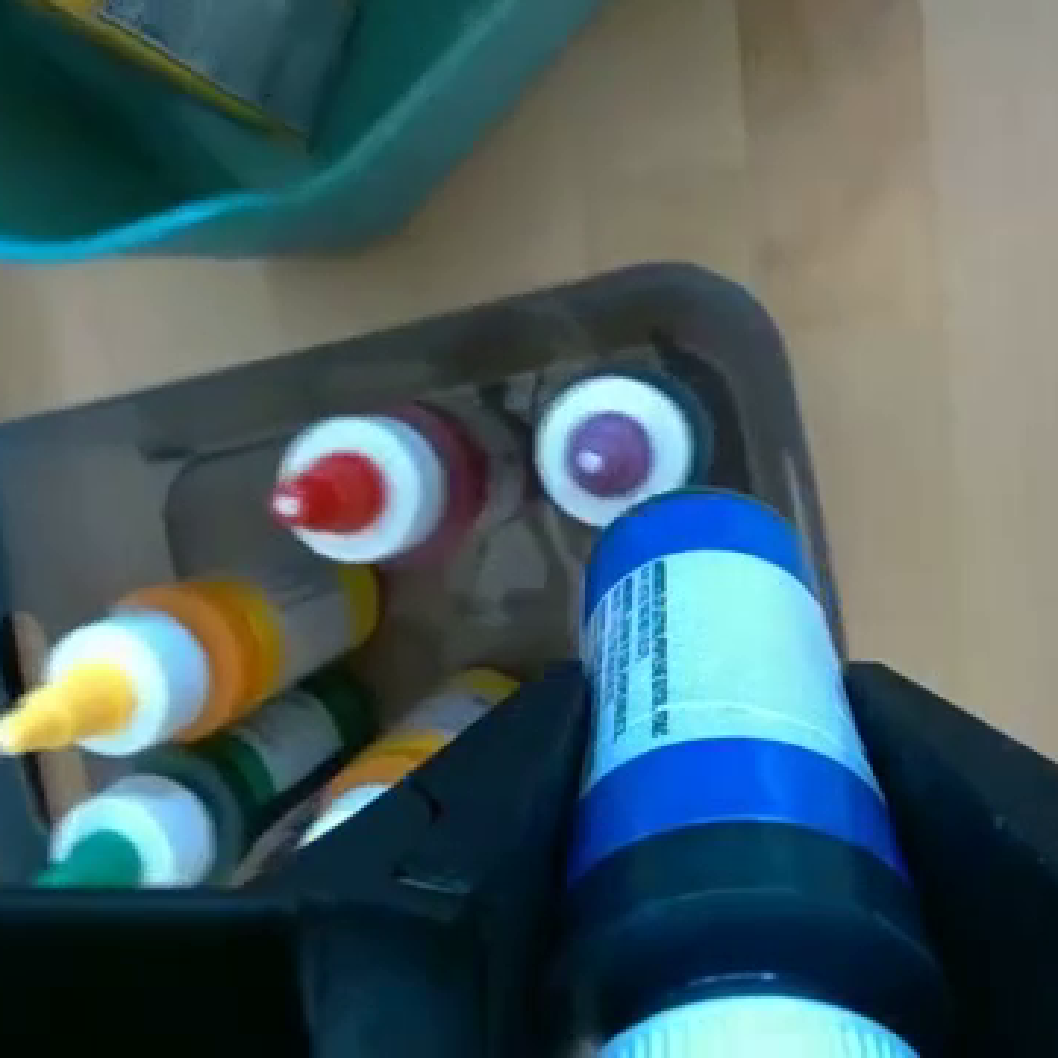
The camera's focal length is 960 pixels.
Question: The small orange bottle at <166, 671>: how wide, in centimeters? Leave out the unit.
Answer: 3.3

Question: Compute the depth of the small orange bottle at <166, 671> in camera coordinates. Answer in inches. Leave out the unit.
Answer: 7.4

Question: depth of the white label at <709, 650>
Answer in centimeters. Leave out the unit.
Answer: 9.3

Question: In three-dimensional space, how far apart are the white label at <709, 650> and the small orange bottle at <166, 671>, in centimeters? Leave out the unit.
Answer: 13.8

